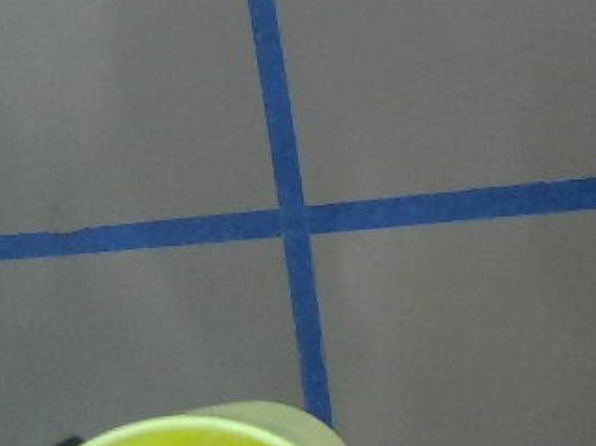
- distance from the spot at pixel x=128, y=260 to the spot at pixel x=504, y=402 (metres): 0.14
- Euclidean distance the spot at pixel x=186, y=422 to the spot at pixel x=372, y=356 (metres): 0.11
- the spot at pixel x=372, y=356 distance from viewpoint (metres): 0.29
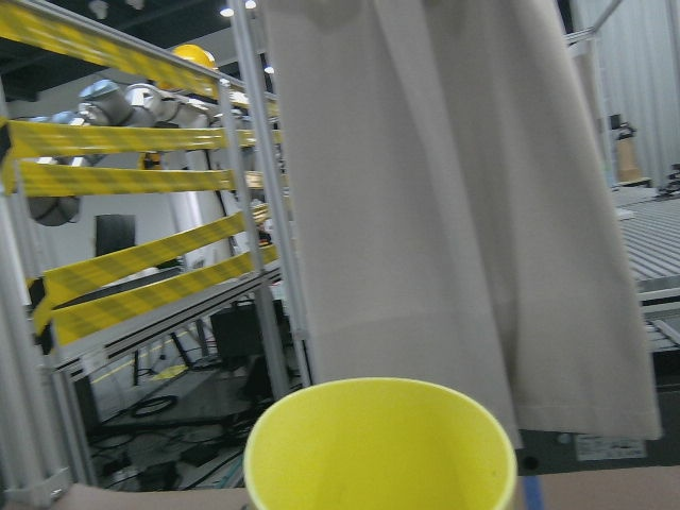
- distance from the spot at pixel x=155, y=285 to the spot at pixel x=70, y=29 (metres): 0.76
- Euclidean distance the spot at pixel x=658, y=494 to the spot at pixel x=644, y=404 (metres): 0.59
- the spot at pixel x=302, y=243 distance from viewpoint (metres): 0.94
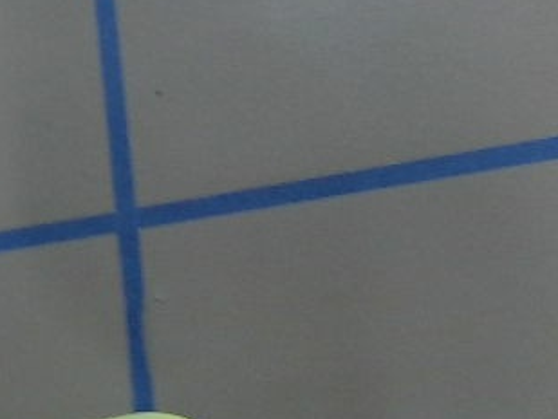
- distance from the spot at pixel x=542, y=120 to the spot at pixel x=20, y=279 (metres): 0.25
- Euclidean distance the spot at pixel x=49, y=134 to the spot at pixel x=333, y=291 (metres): 0.15
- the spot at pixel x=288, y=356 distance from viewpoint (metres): 0.37
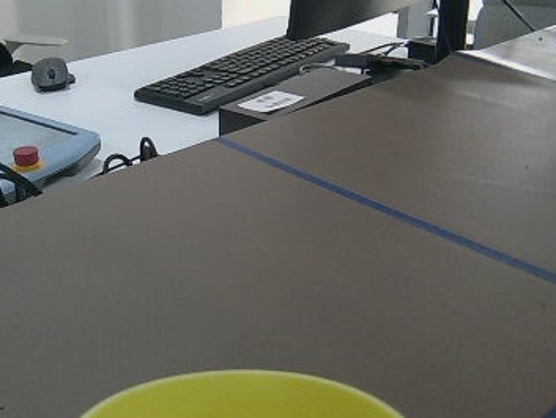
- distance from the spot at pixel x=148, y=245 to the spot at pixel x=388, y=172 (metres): 0.23
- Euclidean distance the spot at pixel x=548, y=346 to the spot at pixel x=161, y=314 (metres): 0.22
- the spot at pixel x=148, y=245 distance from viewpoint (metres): 0.52
